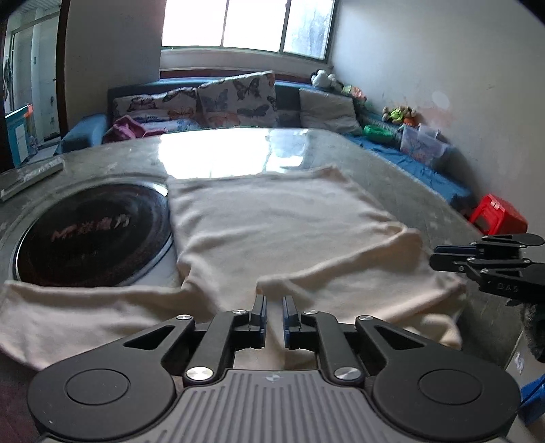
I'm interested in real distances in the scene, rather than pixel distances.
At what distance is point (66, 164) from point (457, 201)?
1.96 meters

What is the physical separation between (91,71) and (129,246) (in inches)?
78.49

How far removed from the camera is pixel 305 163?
0.48 meters

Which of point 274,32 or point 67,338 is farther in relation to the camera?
point 274,32

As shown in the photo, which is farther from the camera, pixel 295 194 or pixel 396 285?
pixel 295 194

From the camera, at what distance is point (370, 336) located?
0.260 feet

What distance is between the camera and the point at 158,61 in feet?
4.78

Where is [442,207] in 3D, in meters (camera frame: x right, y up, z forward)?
(0.353, 0.066, 0.443)

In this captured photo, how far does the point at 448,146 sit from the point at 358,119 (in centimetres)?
104.5

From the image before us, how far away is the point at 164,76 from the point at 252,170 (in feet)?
6.75

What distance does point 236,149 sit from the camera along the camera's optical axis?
502 mm

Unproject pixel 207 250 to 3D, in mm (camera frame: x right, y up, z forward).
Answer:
(-65, -12, 244)

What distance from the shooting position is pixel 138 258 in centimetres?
23.8

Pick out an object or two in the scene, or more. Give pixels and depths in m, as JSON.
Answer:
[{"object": "worktop", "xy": [238, 156], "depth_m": 0.470}]

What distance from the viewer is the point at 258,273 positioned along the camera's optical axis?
233mm

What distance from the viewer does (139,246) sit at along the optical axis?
0.25 metres

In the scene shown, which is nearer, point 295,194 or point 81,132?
point 295,194

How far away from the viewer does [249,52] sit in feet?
7.19
